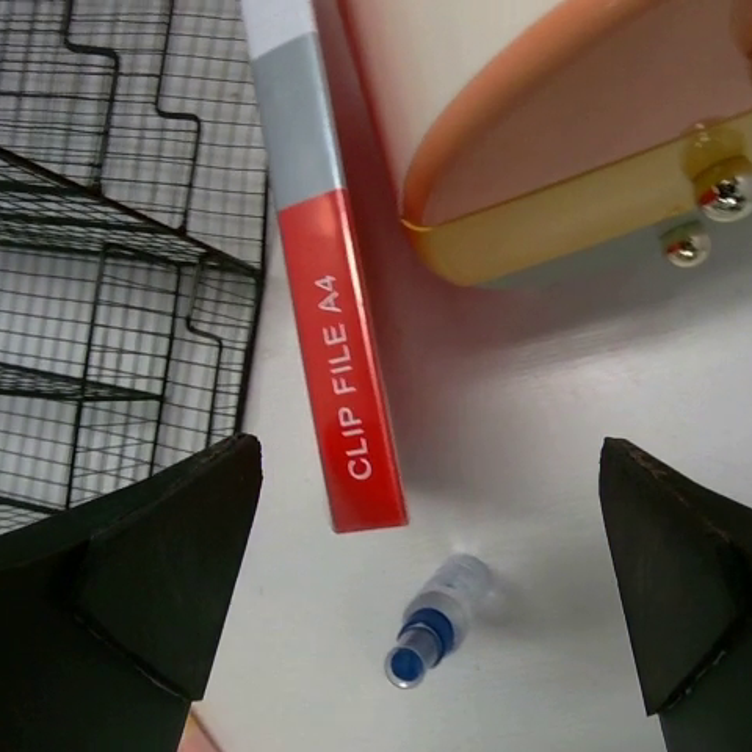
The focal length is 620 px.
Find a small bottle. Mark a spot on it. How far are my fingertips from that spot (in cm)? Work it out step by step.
Where the fingertips would meet: at (426, 451), depth ≈ 14.9 cm
Small bottle: at (441, 611), depth ≈ 27.8 cm
Forward = object depth − fingertip depth = 27.8 − 14.9 = 12.9 cm
Right of the fingertips ≈ 0.2 cm
Down from the fingertips ≈ 8.7 cm
Distance = √(forward² + right² + down²) = √(12.9² + 0.2² + 8.7²) = 15.6 cm
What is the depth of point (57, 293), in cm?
43.4
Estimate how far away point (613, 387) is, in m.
0.357
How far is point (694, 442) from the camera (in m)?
0.347
